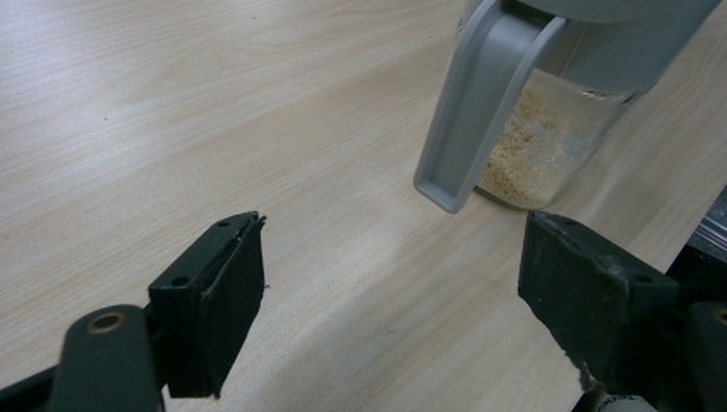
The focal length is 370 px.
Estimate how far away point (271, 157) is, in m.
0.183
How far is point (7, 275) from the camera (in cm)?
13.5
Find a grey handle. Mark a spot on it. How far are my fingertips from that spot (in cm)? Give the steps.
Where the fingertips would meet: at (395, 230), depth ~ 11.4 cm
Grey handle: at (503, 42), depth ~ 10.6 cm
Ahead = object depth - fingertip depth = 10.6 - 11.4 = -0.8 cm
Right of the fingertips ~ 3.0 cm
Down from the fingertips ~ -5.4 cm
Total distance = sqrt(ahead**2 + right**2 + down**2) = sqrt((-0.8)**2 + 3.0**2 + (-5.4)**2) = 6.2 cm
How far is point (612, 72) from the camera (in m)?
0.115
